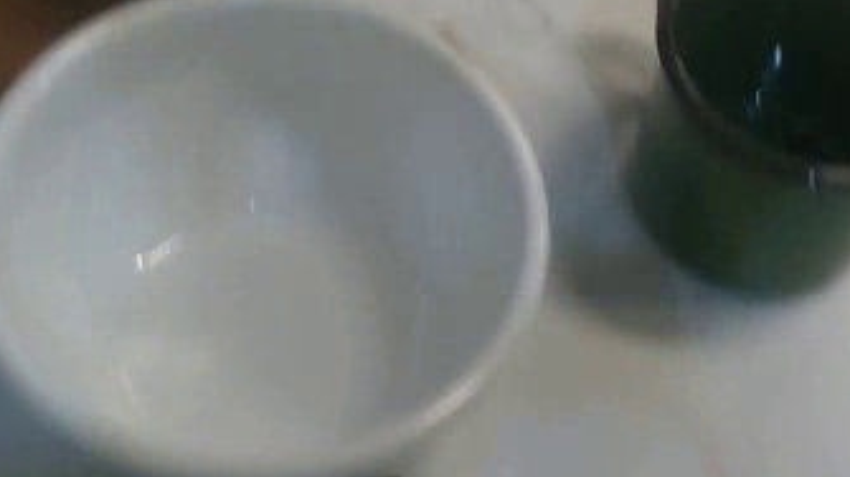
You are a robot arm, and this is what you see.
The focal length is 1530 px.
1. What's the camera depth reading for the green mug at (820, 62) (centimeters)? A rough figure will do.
It's about 46 cm away.
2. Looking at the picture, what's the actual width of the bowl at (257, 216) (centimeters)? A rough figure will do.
About 14 cm, judging by the image.
